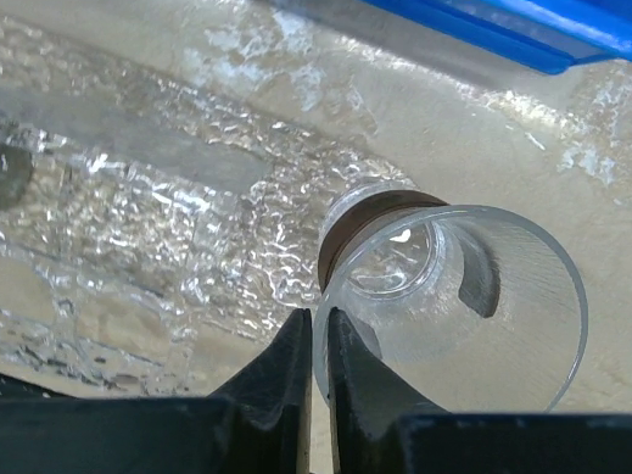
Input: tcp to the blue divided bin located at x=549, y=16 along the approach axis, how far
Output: About 6.5 cm along the axis.
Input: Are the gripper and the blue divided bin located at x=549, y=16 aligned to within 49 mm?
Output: no
